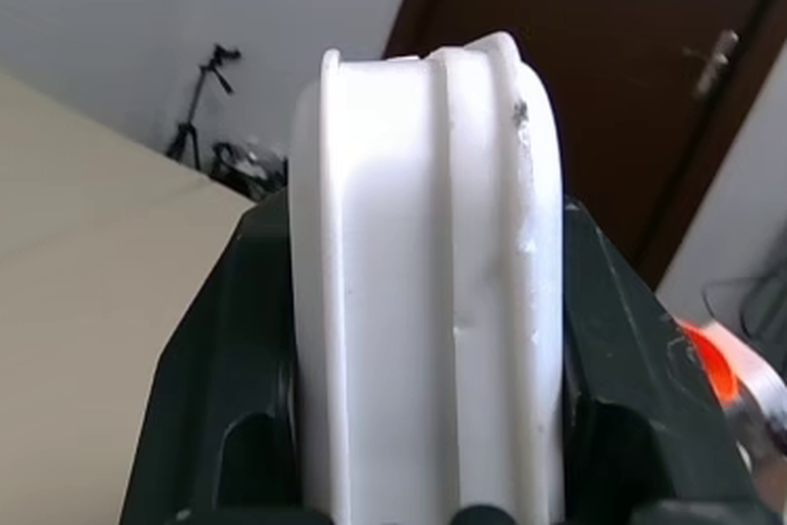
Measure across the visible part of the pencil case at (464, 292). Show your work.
Real span ≈ 2.7 cm
Opposite edges: (295, 301), (561, 288)
Span in pixels = √((561 − 295)² + (301 − 288)²) = 266 px
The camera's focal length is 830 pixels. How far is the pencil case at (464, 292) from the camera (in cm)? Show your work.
Distance = focal length × real span / span in pixels = 830 × 2.7 / 266 = 8.4 cm
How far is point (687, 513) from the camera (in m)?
0.07
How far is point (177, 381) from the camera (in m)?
0.08
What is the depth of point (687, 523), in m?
0.07
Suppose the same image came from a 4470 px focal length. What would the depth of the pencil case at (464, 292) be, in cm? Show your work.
Distance = focal length × real span / span in pixels = 4470 × 2.7 / 266 = 45.4 cm
